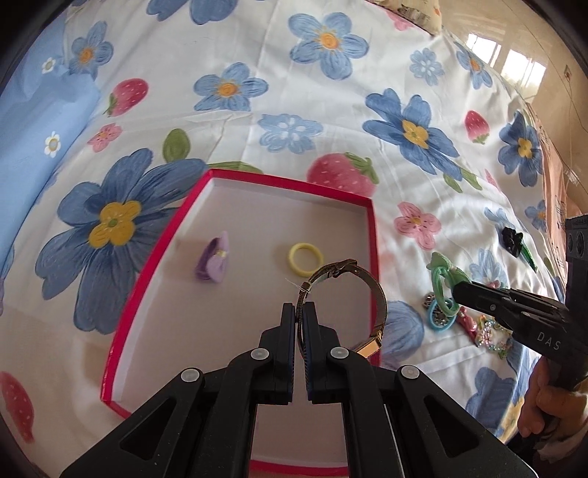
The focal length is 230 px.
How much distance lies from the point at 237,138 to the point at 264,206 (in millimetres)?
154

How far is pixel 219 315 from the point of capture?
0.19 meters

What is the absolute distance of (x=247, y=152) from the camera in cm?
32.8

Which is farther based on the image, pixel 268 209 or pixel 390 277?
pixel 268 209

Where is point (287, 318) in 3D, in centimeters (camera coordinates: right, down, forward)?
(-0.5, 3.2, 10.5)

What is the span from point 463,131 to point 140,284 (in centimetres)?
79.8

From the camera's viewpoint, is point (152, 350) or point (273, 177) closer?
point (152, 350)

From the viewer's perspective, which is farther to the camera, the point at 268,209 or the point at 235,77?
the point at 235,77

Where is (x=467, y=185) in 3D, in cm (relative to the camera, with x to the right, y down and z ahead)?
(38.9, -15.1, 39.6)

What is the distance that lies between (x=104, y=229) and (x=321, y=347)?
11.41 inches

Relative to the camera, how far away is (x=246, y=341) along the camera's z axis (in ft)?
0.59

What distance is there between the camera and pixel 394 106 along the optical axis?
1.390 ft

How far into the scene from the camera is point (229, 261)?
0.22m

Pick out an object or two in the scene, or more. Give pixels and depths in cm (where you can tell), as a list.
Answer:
- bronze wristwatch (353,294): 21.9 cm
- red-rimmed box (154,265): 18.6 cm
- yellow ring (304,258)
- green tie (443,279)
- lilac bow clip (214,259): 19.9 cm
- black scrunchie (513,239)

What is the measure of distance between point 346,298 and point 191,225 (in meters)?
0.19

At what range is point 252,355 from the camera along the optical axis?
0.259ft

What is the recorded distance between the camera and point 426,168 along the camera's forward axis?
38.4 cm

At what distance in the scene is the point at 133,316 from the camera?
15.6cm
